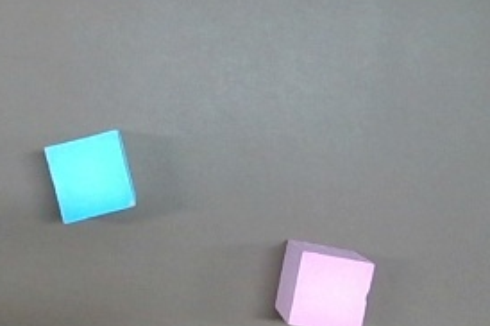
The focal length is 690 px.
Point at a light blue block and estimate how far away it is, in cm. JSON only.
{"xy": [88, 167], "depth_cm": 53.3}
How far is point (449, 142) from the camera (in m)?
0.594
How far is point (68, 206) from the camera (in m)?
0.537
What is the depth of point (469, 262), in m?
0.611
